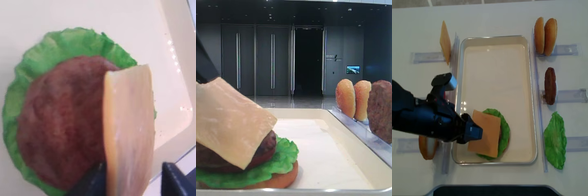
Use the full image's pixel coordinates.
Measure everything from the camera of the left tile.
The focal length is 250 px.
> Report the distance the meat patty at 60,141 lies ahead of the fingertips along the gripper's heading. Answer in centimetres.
2.5
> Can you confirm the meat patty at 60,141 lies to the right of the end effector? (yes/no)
no
